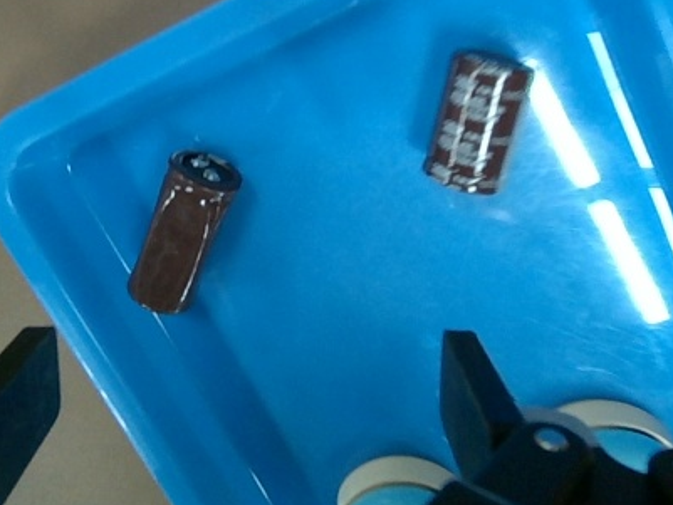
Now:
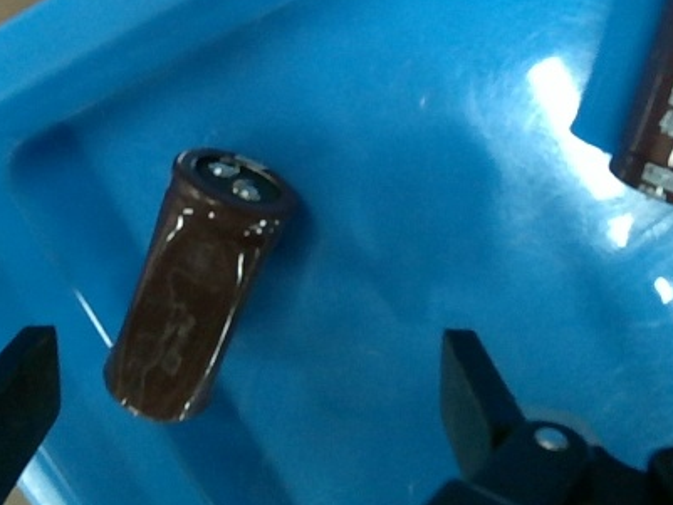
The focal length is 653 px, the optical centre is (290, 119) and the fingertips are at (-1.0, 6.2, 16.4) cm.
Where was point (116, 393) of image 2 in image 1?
[134, 296]
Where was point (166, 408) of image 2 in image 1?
[165, 305]
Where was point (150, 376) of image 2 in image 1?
[154, 286]
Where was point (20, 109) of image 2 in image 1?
[79, 127]
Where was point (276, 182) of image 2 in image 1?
[230, 169]
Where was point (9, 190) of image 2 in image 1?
[68, 172]
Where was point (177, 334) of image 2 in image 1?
[170, 260]
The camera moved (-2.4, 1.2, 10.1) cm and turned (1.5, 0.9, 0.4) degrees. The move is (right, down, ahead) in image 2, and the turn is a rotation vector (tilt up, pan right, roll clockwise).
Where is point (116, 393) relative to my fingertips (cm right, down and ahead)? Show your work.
Match in image 1: (134, 296)
Lens distortion: small
With the camera's turn undone = (134, 296) rotated by (-1.5, -0.9, -0.4) degrees = (123, 316)
Parallax in y = 316 - 393 = -77 px
Pixels from centre = 316 - 119 = 197 px
Depth = (focal length * move down - pixels from centre * move ahead) / parallax = (653 * 1.2 - 197 * 10.1) / (-77) = (783.6 - 1989.7) / (-77) = -1206.1 / (-77) = 15.7 cm
Right of the camera = (x - centre x) * depth / focal length = (116 - 290) * 15.7 / 653 = -4.2 cm
Down from the camera = (y - centre y) * depth / focal length = (393 - 119) * 15.7 / 653 = 6.6 cm
From the fingertips = (right, down, depth) - fingertips = (-4.2, 6.6, 15.7) - (-1.0, 6.2, 16.4) = (-3.2, 0.4, -0.7) cm
Between the fingers? maybe
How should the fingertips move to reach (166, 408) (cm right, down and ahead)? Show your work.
Match in image 1: (165, 305)
Lens distortion: small
With the camera's turn undone = (165, 305) rotated by (-1.5, -0.9, -0.4) degrees = (155, 325)
Parallax in y = 325 - 408 = -83 px
Pixels from centre = 325 - 119 = 206 px
Depth = (focal length * move down - pixels from centre * move ahead) / parallax = (653 * 1.2 - 206 * 10.1) / (-83) = (783.6 - 2080.6) / (-83) = -1297 / (-83) = 15.6 cm
Right of the camera = (x - centre x) * depth / focal length = (166 - 290) * 15.6 / 653 = -3.0 cm
Down from the camera = (y - centre y) * depth / focal length = (408 - 119) * 15.6 / 653 = 6.9 cm
From the fingertips = (right, down, depth) - fingertips = (-3.0, 6.9, 15.6) - (-1.0, 6.2, 16.4) = (-2.0, 0.7, -0.8) cm
Between the fingers? yes
